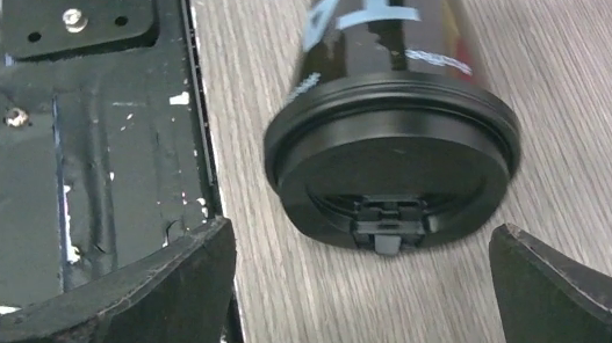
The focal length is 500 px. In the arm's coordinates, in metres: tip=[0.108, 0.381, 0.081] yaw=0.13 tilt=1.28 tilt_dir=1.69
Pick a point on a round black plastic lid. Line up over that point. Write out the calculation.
Round black plastic lid: pixel (393, 155)
Spot straight below the gripper: (358, 280)
Gap right in the image ≈ 0.009 m
Gap up in the image ≈ 0.024 m
Image right, in the arm's axes = (cos(yaw), sin(yaw)) = (cos(0.13), sin(0.13)) = (0.992, 0.130)
Image up, in the arm's axes = (-sin(yaw), cos(yaw)) = (-0.130, 0.992)
Move = gap right · image right + gap up · image up = 0.009 · (0.992, 0.130) + 0.024 · (-0.130, 0.992) = (0.006, 0.025) m
Goal = tip + move = (0.108, 0.381) + (0.006, 0.025) = (0.114, 0.406) m
Length of the move = √(0.006² + 0.025²) = 0.026 m
Lined up before the move (within 0.02 m)? 0.026 ≥ 0.02, so no
